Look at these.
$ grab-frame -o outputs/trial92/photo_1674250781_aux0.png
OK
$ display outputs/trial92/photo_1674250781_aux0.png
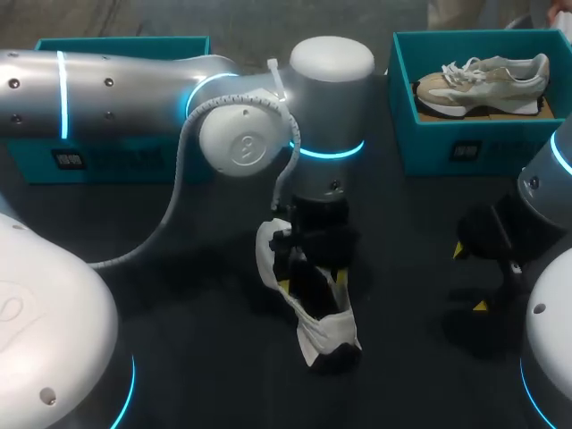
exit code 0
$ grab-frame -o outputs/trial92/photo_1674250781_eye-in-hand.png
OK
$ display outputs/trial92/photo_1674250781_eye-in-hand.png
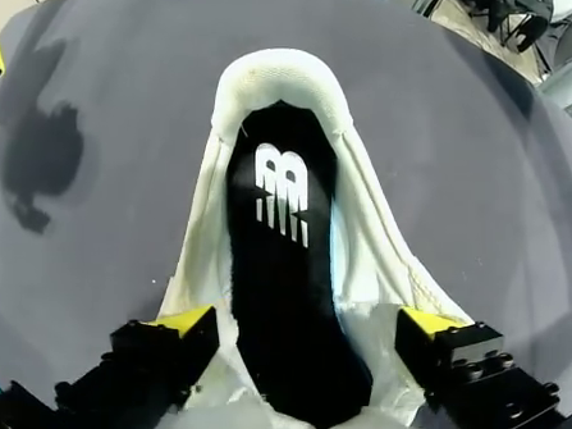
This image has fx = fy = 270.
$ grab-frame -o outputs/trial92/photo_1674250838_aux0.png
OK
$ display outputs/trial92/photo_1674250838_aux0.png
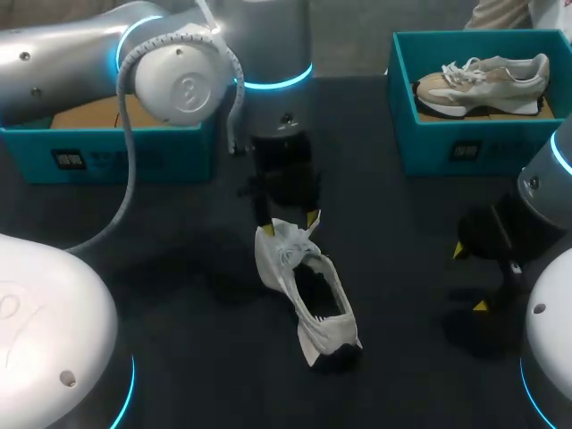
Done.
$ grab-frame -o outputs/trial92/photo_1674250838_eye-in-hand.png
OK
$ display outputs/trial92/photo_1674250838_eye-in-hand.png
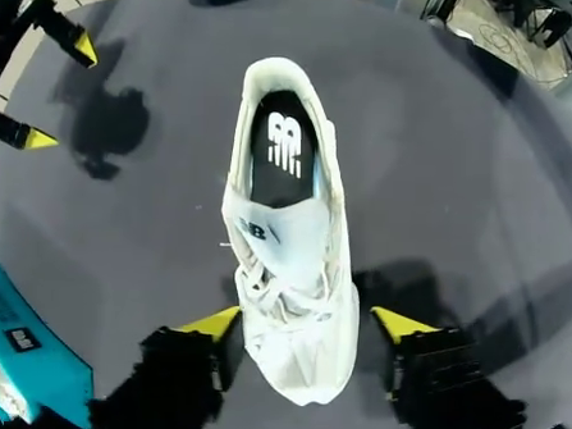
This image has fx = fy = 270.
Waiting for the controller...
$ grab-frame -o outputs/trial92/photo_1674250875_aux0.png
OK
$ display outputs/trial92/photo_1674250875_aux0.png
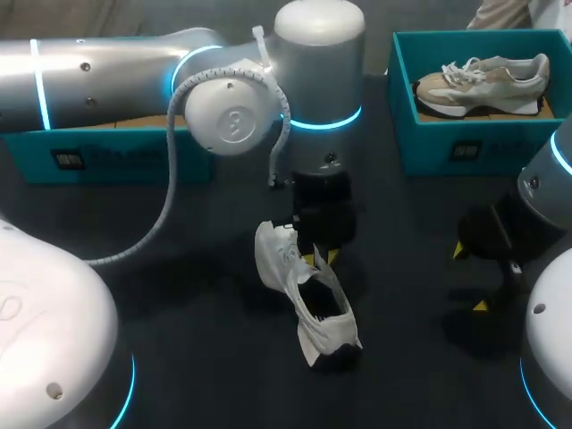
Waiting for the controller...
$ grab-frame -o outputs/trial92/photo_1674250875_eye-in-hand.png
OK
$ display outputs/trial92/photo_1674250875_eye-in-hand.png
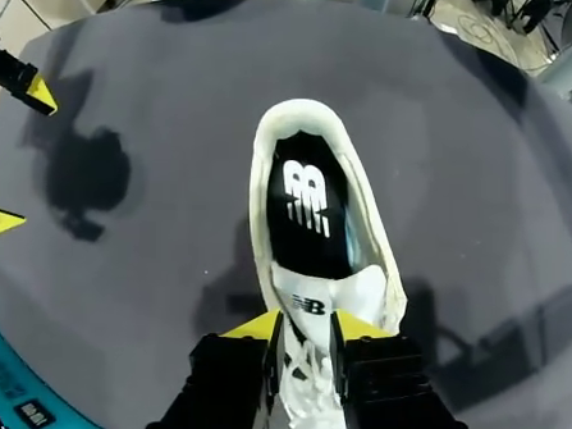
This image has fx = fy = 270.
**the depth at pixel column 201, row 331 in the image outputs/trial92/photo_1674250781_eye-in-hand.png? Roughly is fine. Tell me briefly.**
Approximately 8 cm.

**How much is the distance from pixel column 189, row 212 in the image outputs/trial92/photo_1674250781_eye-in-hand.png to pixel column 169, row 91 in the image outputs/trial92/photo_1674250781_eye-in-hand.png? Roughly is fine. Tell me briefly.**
Straight line: 11 cm.

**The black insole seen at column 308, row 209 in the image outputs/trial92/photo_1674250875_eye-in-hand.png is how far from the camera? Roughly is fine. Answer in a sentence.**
It's roughly 20 cm from the lens.

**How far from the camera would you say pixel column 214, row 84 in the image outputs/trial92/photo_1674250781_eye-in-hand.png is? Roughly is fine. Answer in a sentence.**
The camera is 21 cm from pixel column 214, row 84 in the image outputs/trial92/photo_1674250781_eye-in-hand.png.

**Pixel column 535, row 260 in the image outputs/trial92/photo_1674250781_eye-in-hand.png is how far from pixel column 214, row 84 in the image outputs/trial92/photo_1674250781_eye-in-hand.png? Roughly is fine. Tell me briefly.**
Looks like 36 cm.

